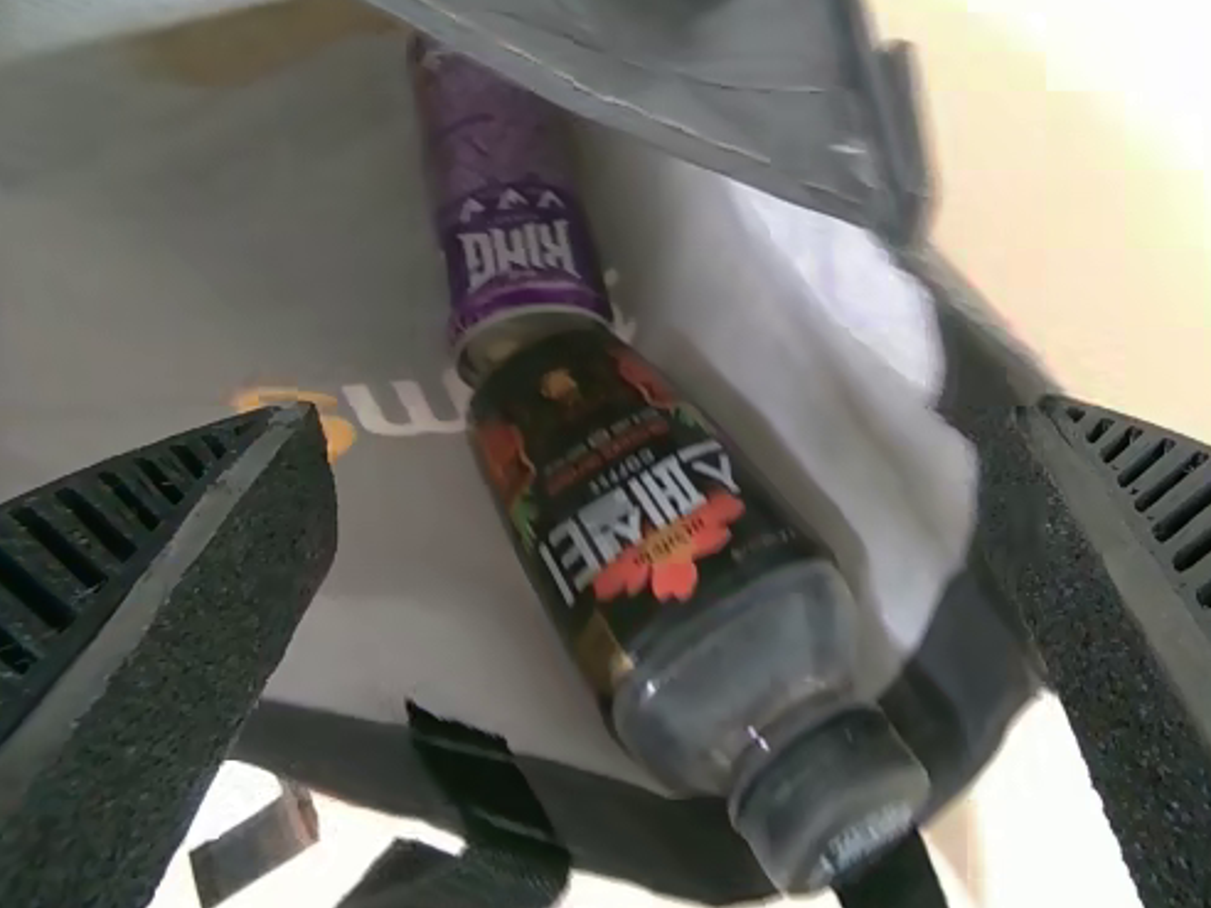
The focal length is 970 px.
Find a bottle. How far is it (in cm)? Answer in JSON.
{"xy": [707, 618], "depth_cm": 23.3}
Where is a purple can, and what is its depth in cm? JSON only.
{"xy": [525, 281], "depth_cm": 31.4}
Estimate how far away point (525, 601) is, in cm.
30.9
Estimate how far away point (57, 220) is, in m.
0.381
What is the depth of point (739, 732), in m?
0.225
